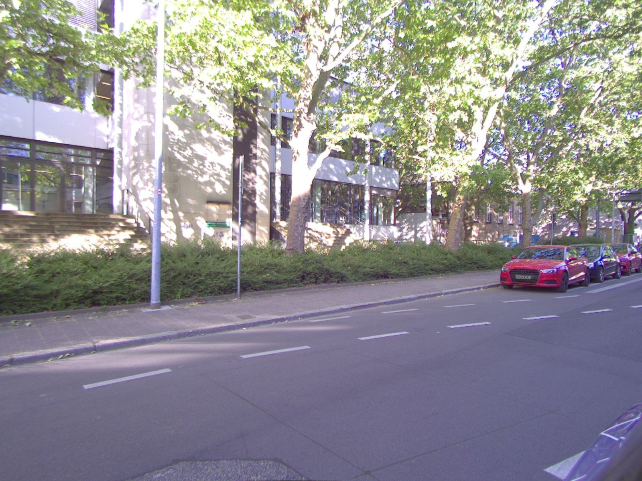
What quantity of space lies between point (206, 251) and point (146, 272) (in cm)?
221

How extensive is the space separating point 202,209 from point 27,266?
33.0ft

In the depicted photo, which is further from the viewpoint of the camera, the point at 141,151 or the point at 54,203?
the point at 54,203

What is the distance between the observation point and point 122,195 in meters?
16.7

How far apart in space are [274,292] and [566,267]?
8.97 m

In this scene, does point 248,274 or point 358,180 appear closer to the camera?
point 248,274

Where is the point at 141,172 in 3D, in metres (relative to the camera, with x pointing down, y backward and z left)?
(-2.70, -16.04, 7.47)

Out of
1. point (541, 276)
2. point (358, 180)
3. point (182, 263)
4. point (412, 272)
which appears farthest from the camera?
point (358, 180)

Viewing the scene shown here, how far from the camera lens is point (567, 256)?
519 inches

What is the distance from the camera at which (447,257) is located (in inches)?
645

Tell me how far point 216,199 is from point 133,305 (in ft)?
34.7

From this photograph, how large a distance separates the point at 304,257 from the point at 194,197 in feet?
26.2

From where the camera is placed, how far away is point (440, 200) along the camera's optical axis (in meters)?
41.7

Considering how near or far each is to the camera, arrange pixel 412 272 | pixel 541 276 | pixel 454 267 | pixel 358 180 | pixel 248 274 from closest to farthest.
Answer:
pixel 248 274
pixel 541 276
pixel 412 272
pixel 454 267
pixel 358 180

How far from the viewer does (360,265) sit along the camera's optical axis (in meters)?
12.9

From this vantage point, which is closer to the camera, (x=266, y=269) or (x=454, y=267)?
(x=266, y=269)

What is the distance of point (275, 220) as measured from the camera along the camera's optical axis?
20983mm

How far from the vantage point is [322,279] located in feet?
37.6

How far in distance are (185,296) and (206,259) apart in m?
1.44

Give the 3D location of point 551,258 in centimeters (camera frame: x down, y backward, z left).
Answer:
(54, -1298, -718)

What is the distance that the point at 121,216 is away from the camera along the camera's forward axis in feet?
51.2

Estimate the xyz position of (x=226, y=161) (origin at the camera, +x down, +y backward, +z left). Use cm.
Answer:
(-349, -1803, 435)

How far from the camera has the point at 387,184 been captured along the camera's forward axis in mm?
34101
